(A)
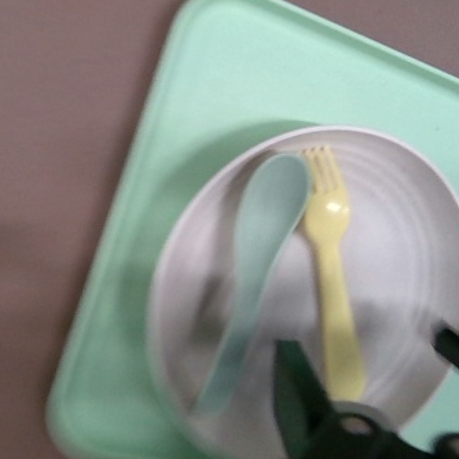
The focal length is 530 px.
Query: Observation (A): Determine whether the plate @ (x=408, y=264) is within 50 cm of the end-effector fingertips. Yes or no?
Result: Yes
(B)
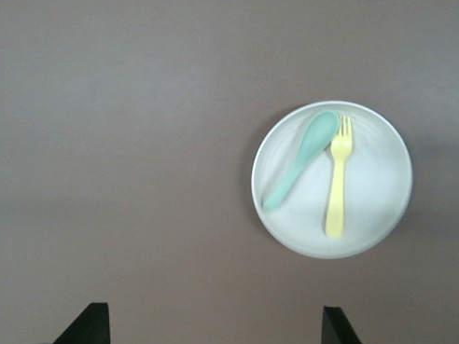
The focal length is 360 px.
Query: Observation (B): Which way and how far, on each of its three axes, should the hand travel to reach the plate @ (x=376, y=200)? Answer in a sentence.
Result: The fingertips need to go 18.5 cm to the right, 2.3 cm up and 29.8 cm forward.
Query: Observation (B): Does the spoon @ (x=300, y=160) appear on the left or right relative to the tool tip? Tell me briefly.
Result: Right for the spoon @ (x=300, y=160).
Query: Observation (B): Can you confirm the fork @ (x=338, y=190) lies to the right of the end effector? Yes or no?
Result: Yes
